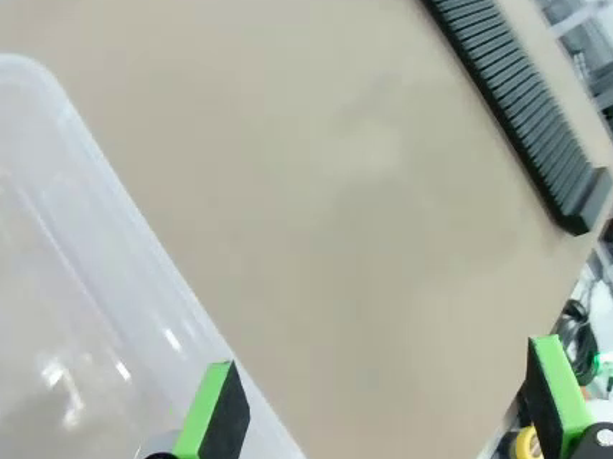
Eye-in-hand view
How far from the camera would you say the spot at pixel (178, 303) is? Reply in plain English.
The spot at pixel (178, 303) lies at roughly 266 mm from the camera.
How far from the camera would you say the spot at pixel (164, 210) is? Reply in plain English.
The spot at pixel (164, 210) lies at roughly 378 mm from the camera.
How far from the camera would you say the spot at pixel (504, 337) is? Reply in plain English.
The spot at pixel (504, 337) lies at roughly 566 mm from the camera.
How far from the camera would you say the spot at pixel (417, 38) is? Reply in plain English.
The spot at pixel (417, 38) lies at roughly 629 mm from the camera.
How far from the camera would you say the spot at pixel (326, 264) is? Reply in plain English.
The spot at pixel (326, 264) lies at roughly 449 mm from the camera.
